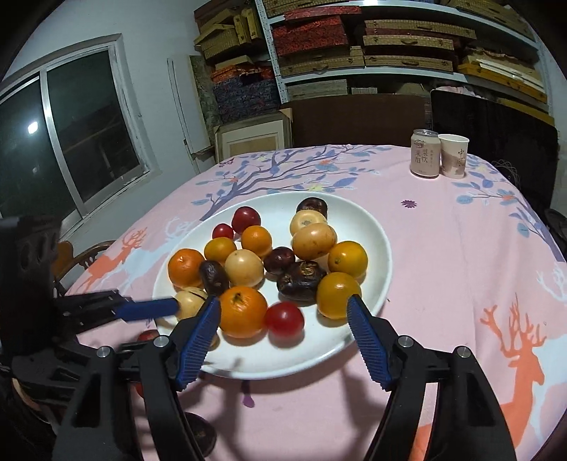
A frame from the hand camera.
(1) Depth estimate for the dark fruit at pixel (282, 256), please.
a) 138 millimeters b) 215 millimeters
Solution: b
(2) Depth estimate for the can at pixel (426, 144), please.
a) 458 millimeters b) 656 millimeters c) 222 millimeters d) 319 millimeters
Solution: d
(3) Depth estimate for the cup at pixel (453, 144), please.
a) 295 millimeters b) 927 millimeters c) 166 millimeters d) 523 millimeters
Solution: a
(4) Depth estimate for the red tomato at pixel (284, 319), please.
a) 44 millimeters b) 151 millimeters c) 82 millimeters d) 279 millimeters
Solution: b
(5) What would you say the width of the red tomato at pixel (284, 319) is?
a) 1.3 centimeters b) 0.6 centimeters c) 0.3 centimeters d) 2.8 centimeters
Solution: d
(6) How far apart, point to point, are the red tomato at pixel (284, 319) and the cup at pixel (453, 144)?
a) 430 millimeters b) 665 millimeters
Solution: a
